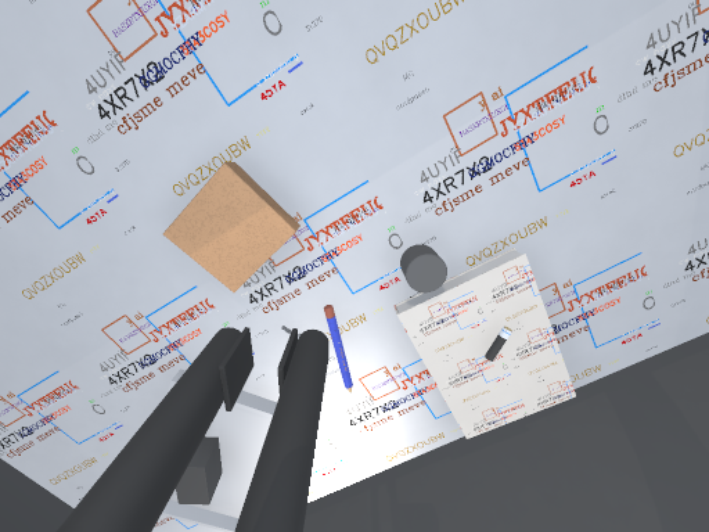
Input: Give the depth of the cylinder at pixel (x=423, y=268) relative to the camera. Answer in cm. Digits only.
Output: 30.0
Input: Given the battery at pixel (x=497, y=344) and the box at pixel (x=231, y=226), return the one farther from the camera.
Output: battery
Input: Give the depth of the spot at (x=323, y=329) relative to the camera. Answer in cm. Digits only.
Output: 36.6
Input: How much distance separates the camera from the block at pixel (x=201, y=474) (cm)? Digits only.
Output: 38.2
Input: camera to the marker at pixel (x=338, y=347) distance pls
Answer in cm. Digits only.
Output: 36.2
Input: is the book at pixel (x=470, y=331) closer than 76cm to the camera
(Y/N)
Output: Y
Input: what is distance of the spot at (x=701, y=32) to the camera
Answer in cm. Digits only.
Output: 26.6
Input: How far off is the spot at (x=346, y=39) from whoever took this picture (cm)? Digits only.
Output: 26.3
